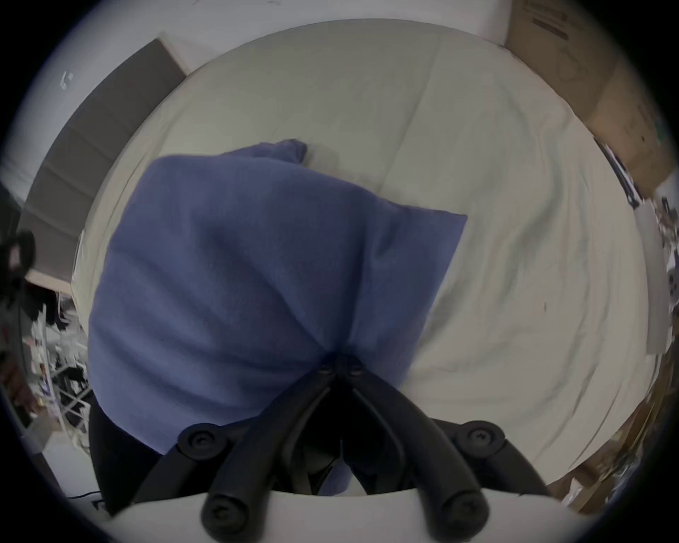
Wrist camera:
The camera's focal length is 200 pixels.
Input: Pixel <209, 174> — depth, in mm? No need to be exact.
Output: 96 mm
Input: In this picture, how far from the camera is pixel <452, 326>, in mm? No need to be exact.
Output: 88 mm
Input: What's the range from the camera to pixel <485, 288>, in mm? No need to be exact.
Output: 87 mm
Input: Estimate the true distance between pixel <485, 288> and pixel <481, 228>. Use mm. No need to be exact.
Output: 34 mm
